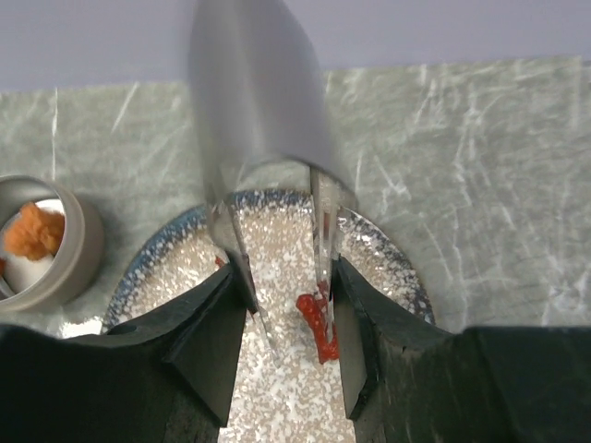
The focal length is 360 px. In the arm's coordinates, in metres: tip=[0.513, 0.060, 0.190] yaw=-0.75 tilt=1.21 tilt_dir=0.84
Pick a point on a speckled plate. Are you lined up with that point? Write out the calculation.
Speckled plate: pixel (296, 406)
Spot straight below the gripper: (310, 304)
Error right in the picture ≈ -0.011 m
Error up in the picture ≈ -0.077 m
Picture right, in the arm's axes = (cos(yaw), sin(yaw)) = (cos(-0.75), sin(-0.75)) = (0.732, -0.682)
Picture up, in the arm's axes = (-sin(yaw), cos(yaw)) = (0.682, 0.732)
Move = error right × picture right + error up × picture up = -0.011 × (0.732, -0.682) + (-0.077) × (0.682, 0.732) = (-0.061, -0.049) m
Target = tip + move = (0.513, 0.060) + (-0.061, -0.049) = (0.452, 0.011) m
Length of the move = √((-0.061)² + (-0.049)²) = 0.078 m
Lined up (within 0.02 m)? 0.078 ≥ 0.02, so no
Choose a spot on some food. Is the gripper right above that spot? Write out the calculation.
Food: pixel (33, 237)
Spot straight below the gripper: (310, 304)
Error right in the picture ≈ -0.211 m
Error up in the picture ≈ 0.046 m
Picture right, in the arm's axes = (cos(yaw), sin(yaw)) = (cos(-0.75), sin(-0.75)) = (0.732, -0.682)
Picture up, in the arm's axes = (-sin(yaw), cos(yaw)) = (0.682, 0.732)
Move = error right × picture right + error up × picture up = -0.211 × (0.732, -0.682) + 0.046 × (0.682, 0.732) = (-0.123, 0.178) m
Target = tip + move = (0.513, 0.060) + (-0.123, 0.178) = (0.390, 0.238) m
Length of the move = √((-0.123)² + 0.178²) = 0.216 m
Lined up (within 0.02 m)? 0.216 ≥ 0.02, so no
